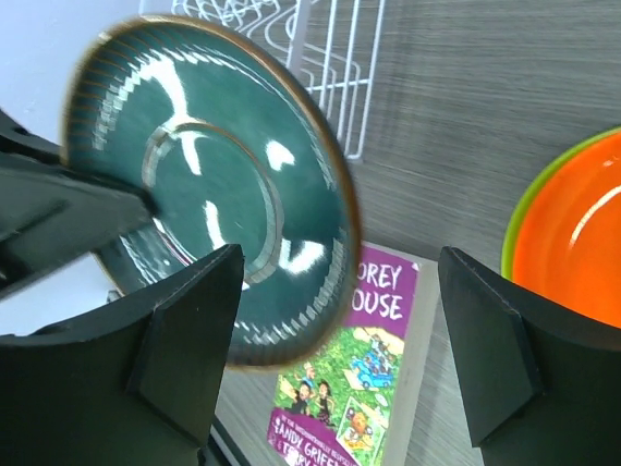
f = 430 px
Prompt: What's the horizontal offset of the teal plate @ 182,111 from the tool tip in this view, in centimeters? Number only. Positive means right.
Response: -6

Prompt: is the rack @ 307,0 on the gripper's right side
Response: no

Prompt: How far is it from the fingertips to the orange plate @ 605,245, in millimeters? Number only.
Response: 159

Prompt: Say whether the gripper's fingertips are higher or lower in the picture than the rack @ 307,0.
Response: lower

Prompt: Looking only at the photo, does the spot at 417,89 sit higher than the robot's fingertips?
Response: yes

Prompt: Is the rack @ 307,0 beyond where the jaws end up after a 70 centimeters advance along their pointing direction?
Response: no

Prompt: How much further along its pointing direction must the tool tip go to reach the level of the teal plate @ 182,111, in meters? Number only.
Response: 0.04

